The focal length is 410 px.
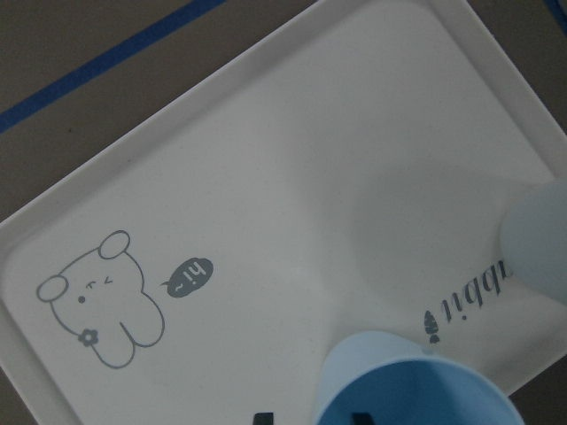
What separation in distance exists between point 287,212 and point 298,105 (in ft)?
0.194

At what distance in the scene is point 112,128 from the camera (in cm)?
22.8

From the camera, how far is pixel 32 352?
0.222 metres

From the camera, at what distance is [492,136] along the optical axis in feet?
0.730

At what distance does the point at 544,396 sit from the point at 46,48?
0.331 m

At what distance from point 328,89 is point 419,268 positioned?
10.9cm

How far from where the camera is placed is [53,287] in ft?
0.733

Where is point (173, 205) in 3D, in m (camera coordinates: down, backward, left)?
(-0.005, -0.224, 0.060)

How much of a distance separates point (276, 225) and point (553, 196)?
0.130 metres

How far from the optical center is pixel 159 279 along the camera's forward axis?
0.731 ft

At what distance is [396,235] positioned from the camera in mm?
221

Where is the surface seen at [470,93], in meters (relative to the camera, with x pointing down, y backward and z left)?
(-0.066, -0.224, -0.102)

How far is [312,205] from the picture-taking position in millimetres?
223

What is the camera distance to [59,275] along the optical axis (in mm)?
224

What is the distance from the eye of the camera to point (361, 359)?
186mm

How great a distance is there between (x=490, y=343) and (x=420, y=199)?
3.31 inches

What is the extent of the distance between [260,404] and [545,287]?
0.151m

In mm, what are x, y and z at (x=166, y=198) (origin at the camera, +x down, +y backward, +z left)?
(-9, -225, 64)
